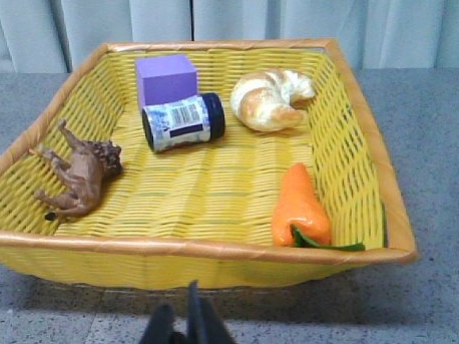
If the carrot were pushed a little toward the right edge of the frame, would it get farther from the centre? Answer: Yes
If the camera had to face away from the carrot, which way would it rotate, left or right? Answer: Left
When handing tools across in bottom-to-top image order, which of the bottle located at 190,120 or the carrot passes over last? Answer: The bottle
